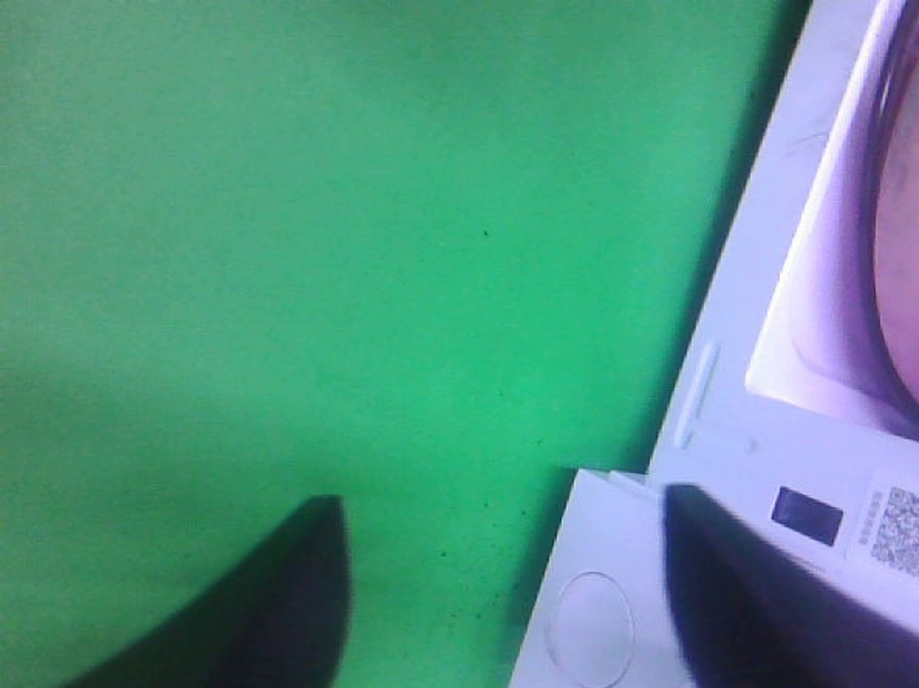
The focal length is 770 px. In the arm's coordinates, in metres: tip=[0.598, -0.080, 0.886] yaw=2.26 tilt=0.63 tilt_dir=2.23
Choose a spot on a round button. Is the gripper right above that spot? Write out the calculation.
Round button: pixel (590, 634)
Spot straight below the gripper: (234, 330)
Gap right in the picture ≈ 0.077 m
Gap up in the picture ≈ -0.097 m
Picture right, in the arm's axes = (cos(yaw), sin(yaw)) = (cos(2.26), sin(2.26)) = (-0.636, 0.772)
Picture up, in the arm's axes = (-sin(yaw), cos(yaw)) = (-0.772, -0.636)
Move = gap right × picture right + gap up × picture up = 0.077 × (-0.636, 0.772) + (-0.097) × (-0.772, -0.636) = (0.026, 0.121) m
New position = tip + move = (0.598, -0.080) + (0.026, 0.121) = (0.624, 0.041) m
Length of the move = √(0.026² + 0.121²) = 0.124 m
Lined up (within 0.02 m)? 0.124 ≥ 0.02, so no
